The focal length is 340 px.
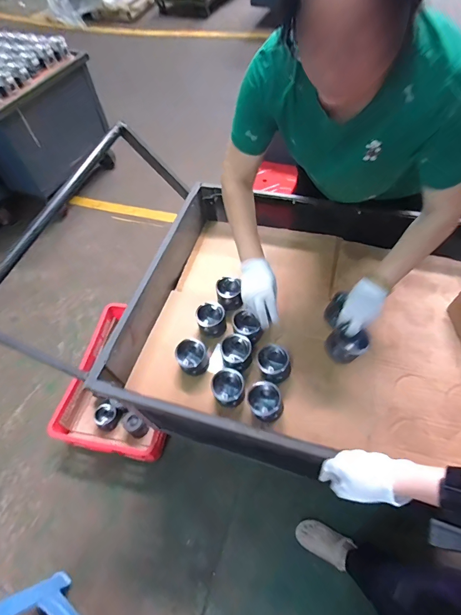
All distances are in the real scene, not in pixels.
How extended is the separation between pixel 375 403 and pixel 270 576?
71.5cm

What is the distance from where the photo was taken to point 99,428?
1371mm

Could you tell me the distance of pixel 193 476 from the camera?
1.27m

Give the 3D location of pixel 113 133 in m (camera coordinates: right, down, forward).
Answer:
(-0.358, -0.529, 1.041)

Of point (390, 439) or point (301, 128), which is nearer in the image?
point (301, 128)

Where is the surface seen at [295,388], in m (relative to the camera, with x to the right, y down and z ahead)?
(0.171, 0.214, 0.899)

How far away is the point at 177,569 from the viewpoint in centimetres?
114.2

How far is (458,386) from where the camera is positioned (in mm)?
879

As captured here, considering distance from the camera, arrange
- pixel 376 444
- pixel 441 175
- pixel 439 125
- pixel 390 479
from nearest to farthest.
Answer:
1. pixel 390 479
2. pixel 439 125
3. pixel 441 175
4. pixel 376 444

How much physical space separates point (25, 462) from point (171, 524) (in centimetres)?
66.3

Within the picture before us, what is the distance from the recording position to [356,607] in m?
1.03

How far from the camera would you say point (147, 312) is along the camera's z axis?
1016mm

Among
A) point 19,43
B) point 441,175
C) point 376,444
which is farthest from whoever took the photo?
point 19,43

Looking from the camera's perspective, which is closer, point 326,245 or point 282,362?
point 282,362

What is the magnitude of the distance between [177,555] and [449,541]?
1039mm

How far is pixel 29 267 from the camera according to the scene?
6.178ft

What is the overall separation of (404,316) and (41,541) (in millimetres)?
1487

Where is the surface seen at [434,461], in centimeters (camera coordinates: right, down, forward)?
(47.8, 36.0, 80.1)

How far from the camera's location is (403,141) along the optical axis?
2.209 feet

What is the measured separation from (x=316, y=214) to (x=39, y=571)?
5.186 ft

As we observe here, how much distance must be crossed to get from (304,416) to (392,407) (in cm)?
23.0

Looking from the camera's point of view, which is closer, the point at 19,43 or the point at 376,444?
the point at 376,444

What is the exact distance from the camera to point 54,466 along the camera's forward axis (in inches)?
53.87
